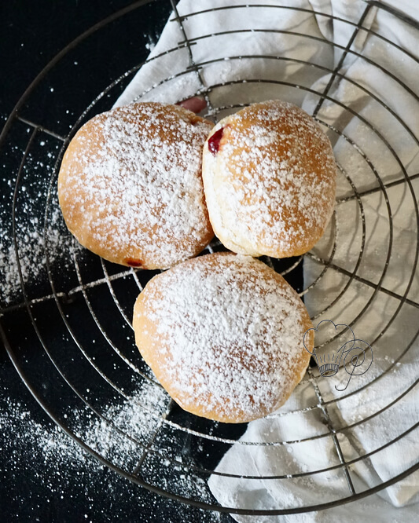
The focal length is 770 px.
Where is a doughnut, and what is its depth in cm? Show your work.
Position in the image: (224, 335)
Edge pixels: (145, 287), (296, 384)
Apparent size = √((296 - 145)² + (384 - 287)²) = 179 px
Physical size ≈ 8.5 cm
Distance from the camera = focal length · physical size / apparent size = 770 · 8.5 / 179 = 36.6 cm
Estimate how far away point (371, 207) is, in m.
0.417
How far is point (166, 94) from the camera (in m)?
0.422
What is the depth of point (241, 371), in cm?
36.2
